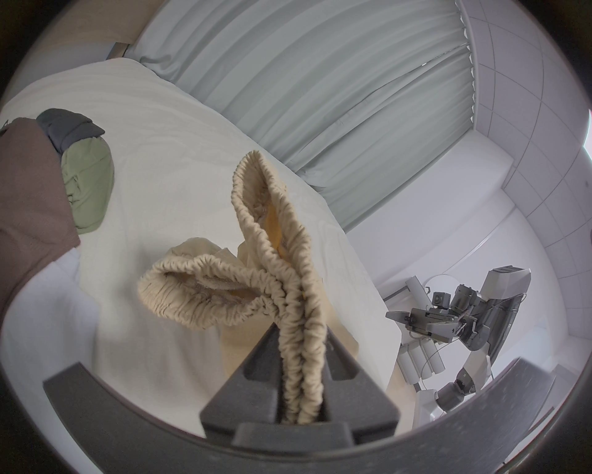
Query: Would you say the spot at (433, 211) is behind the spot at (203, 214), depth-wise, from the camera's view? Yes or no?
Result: Yes.
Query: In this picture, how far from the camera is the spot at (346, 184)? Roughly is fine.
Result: ~1.6 m.
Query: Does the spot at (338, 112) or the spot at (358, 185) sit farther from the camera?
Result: The spot at (358, 185).
